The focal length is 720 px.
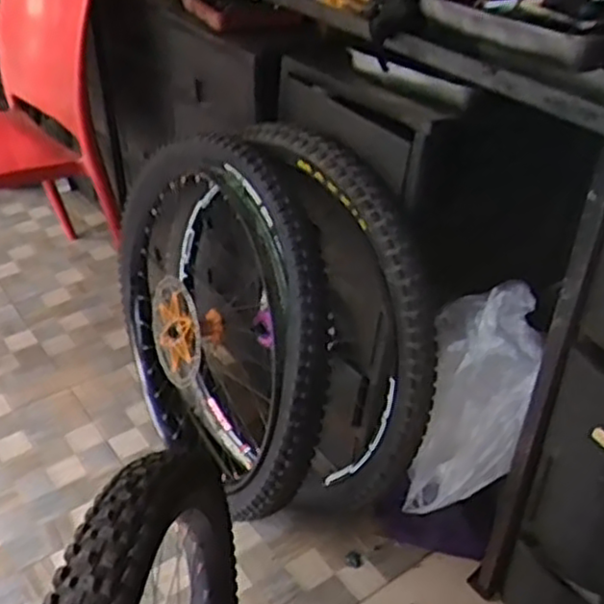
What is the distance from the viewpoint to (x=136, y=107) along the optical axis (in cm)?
177.9

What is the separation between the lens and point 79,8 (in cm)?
153.7

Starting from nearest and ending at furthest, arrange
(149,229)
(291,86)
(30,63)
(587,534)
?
(587,534) < (291,86) < (149,229) < (30,63)

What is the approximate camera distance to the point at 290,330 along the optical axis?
42.18 inches

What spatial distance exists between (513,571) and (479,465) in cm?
20.1

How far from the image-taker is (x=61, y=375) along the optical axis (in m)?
1.717

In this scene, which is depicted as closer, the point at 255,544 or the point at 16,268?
the point at 255,544

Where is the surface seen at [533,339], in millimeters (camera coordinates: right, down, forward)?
(344, 55, 1079)

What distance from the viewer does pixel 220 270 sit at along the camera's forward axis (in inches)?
59.65

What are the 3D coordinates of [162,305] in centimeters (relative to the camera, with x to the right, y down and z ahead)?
(-25.8, 0.6, 133.1)

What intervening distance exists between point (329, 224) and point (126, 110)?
88.5cm

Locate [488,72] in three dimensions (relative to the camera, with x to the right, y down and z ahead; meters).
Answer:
(0.215, -0.264, 0.840)

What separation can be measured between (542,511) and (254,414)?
0.483m

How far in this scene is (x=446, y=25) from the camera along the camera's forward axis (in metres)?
0.843

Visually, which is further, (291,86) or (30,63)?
(30,63)

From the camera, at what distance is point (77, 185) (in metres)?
2.295

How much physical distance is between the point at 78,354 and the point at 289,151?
91.1 centimetres

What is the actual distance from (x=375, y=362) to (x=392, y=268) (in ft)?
0.739

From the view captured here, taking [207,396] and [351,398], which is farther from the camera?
[207,396]

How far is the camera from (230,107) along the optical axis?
4.388 feet

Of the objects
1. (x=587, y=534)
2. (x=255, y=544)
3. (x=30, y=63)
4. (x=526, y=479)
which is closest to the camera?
(x=587, y=534)

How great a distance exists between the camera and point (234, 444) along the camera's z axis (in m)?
1.464

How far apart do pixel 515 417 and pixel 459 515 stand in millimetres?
291
